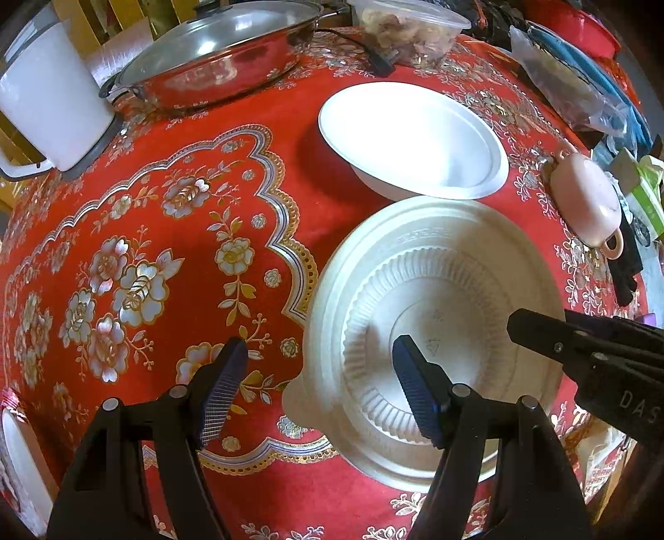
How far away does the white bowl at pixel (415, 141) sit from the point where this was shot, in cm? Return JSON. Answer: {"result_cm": 17.7}
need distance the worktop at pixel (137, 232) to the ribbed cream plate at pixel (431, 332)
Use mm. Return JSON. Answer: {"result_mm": 239}
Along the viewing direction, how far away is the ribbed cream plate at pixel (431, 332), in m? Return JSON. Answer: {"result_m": 0.140}
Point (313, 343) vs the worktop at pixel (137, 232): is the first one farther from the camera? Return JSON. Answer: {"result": false}
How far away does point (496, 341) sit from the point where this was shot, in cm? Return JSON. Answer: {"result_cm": 13.1}
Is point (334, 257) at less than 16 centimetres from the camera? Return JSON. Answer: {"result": true}
